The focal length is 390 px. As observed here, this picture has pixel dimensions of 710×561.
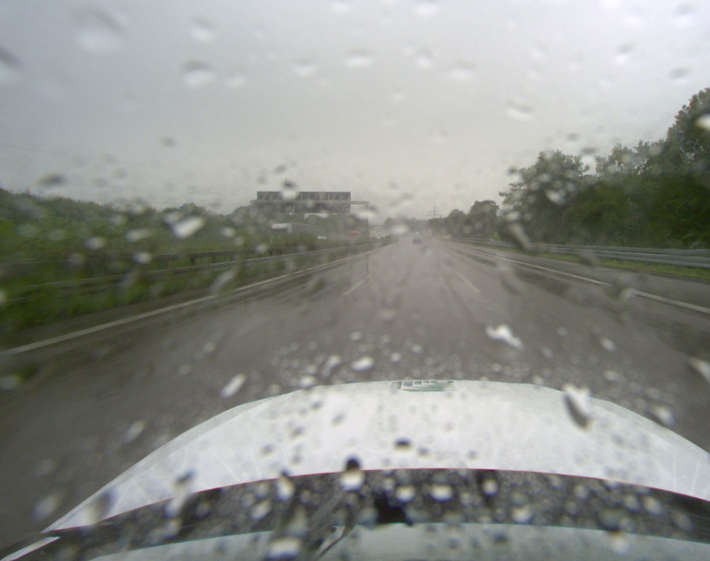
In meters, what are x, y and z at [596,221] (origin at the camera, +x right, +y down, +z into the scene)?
(27.42, -6.51, 39.52)

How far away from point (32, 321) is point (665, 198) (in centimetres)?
4048

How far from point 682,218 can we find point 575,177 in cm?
2112

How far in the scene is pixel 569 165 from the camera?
170ft

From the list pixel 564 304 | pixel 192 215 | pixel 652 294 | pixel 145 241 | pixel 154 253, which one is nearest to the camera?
pixel 564 304

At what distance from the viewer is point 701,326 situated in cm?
554

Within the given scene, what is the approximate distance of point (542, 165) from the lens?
5421 centimetres

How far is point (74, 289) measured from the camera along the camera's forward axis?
8947 mm

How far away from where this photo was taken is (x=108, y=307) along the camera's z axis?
9.76m

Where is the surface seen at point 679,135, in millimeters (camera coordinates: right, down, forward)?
(26440, -11545, 26525)

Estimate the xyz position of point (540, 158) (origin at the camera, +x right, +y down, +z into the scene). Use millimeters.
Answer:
(31686, -20443, 59494)

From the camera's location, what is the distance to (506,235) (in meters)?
40.0

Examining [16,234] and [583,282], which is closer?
[16,234]

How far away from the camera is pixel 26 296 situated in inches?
315

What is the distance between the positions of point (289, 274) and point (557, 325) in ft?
41.3

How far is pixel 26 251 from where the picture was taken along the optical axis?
28.1 feet

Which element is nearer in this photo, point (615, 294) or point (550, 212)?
point (615, 294)

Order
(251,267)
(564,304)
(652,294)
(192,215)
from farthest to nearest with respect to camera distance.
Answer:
1. (192,215)
2. (251,267)
3. (652,294)
4. (564,304)

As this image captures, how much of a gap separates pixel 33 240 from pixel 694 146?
123 ft

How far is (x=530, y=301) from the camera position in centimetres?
849

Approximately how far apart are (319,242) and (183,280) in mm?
16202

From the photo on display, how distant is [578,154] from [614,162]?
7.88 metres

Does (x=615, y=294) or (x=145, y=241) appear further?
(x=145, y=241)
